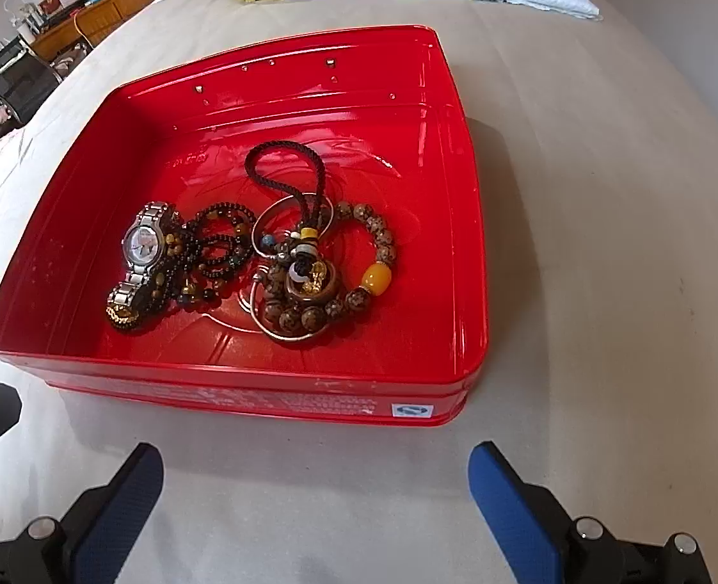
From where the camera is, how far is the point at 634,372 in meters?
0.16

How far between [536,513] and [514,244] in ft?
0.51

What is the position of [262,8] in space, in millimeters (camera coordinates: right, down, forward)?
(-122, -413, 444)

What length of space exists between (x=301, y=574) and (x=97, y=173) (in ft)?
0.95

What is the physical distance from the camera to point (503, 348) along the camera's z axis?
17.5cm

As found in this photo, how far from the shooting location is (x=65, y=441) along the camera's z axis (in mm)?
173

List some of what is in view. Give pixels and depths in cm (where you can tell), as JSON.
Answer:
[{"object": "sheet-covered bed", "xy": [603, 306], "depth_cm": 18.0}, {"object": "open red tin", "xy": [449, 191]}, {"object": "watch", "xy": [140, 246], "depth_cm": 21.2}]

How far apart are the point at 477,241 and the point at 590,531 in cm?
9.5

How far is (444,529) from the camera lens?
0.457 ft

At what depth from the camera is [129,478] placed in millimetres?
79

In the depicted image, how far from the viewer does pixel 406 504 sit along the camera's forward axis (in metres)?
0.15

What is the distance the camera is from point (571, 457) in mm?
147

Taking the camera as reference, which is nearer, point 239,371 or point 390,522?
point 239,371

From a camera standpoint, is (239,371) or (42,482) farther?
(42,482)

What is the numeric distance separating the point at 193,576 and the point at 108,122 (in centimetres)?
31.3

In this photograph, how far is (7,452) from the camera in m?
0.17

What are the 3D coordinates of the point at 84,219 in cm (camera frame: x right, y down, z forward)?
(-19.0, -5.8, 22.4)
